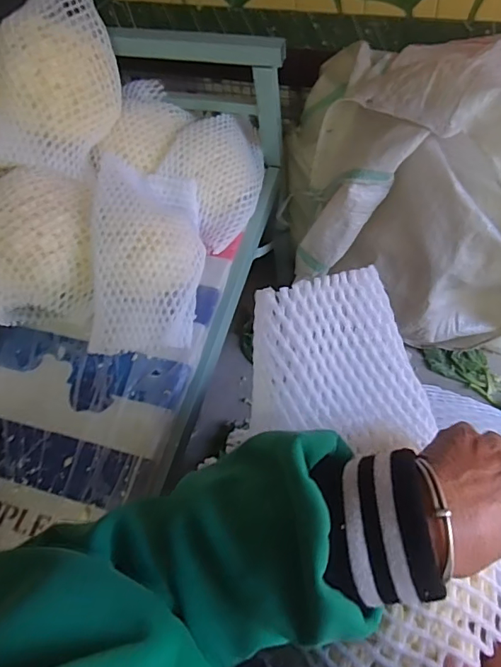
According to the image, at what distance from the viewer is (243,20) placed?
1010 mm

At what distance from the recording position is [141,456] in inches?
22.79

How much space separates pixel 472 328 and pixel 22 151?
2.531 feet

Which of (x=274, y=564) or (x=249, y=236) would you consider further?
(x=249, y=236)

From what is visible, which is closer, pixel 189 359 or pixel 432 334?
pixel 189 359

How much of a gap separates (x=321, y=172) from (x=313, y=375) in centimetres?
48.5

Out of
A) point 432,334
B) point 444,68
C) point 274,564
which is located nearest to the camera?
point 274,564

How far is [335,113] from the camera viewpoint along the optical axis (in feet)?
2.272

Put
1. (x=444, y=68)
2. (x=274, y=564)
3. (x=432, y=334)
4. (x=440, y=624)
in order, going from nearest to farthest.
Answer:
(x=274, y=564), (x=440, y=624), (x=444, y=68), (x=432, y=334)

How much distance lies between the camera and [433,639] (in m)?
0.324

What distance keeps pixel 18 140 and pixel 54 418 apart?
359mm

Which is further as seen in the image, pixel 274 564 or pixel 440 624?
pixel 440 624

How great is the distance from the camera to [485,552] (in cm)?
26.4

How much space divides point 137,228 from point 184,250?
2.58 inches

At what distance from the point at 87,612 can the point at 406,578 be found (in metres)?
0.151

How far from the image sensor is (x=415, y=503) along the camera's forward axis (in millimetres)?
253

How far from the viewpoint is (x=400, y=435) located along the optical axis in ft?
1.241

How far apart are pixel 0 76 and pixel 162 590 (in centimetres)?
62.5

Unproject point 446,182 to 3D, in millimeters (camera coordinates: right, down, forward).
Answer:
(283, -217, 635)

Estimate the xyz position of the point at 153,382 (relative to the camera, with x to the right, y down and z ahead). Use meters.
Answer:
(-0.117, 0.056, 0.616)

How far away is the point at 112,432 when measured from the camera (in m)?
0.600

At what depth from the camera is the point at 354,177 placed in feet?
2.155

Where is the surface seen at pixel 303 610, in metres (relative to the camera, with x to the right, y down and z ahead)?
(0.028, 0.133, 0.253)
